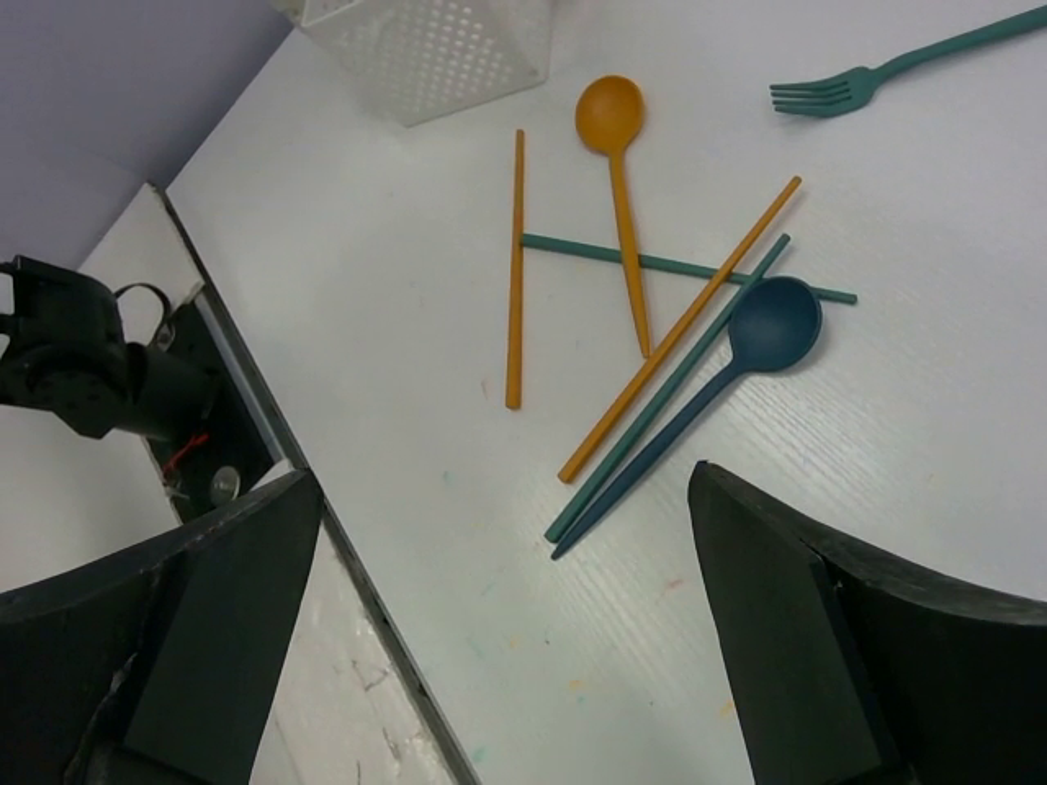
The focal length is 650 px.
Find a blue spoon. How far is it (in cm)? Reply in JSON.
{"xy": [776, 322], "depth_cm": 29.2}
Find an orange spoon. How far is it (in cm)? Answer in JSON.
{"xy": [609, 115], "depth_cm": 36.9}
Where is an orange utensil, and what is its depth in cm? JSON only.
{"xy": [624, 401], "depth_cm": 32.2}
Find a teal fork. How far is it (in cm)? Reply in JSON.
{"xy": [841, 94], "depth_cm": 31.5}
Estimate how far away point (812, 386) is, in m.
0.286
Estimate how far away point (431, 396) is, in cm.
38.9
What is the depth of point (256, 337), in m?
0.486
